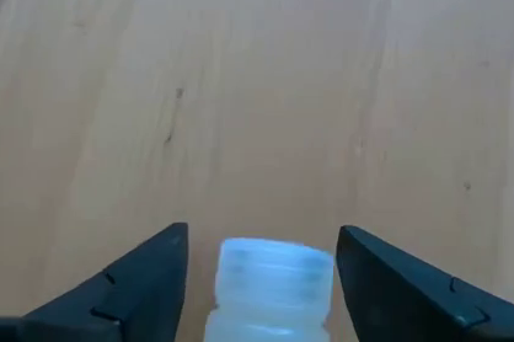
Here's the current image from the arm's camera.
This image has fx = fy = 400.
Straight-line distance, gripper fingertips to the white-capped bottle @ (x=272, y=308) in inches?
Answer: about 0.7 inches
